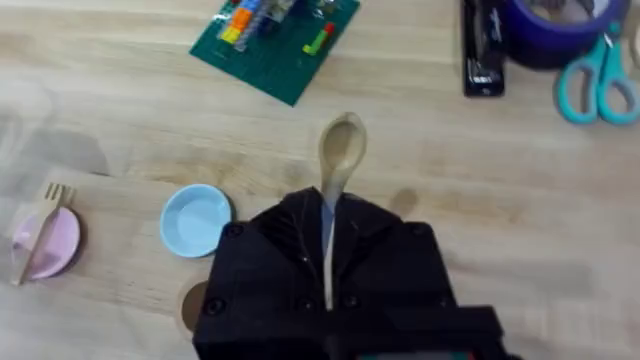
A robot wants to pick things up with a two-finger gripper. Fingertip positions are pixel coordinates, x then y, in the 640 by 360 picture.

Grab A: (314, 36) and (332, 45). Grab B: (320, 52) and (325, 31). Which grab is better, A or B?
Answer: A

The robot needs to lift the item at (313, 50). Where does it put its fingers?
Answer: [[313, 36], [333, 46]]

